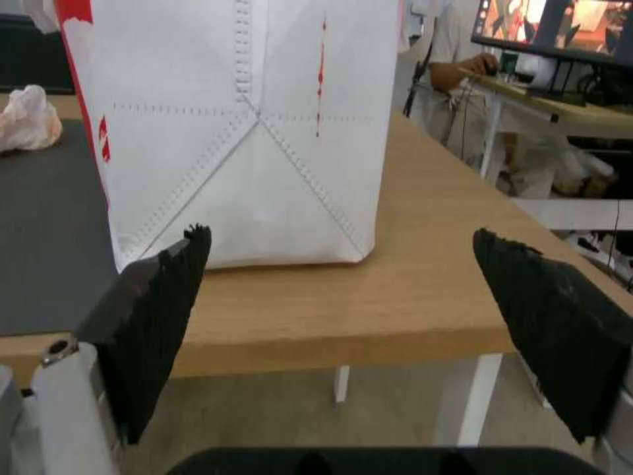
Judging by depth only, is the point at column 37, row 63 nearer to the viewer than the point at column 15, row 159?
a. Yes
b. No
b

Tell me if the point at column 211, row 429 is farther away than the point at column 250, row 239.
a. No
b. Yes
b

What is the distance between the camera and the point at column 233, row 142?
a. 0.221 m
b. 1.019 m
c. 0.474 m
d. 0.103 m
a

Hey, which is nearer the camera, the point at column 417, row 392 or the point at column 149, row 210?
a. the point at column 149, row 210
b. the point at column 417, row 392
a

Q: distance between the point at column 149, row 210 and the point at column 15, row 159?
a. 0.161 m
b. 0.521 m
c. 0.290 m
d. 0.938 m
c

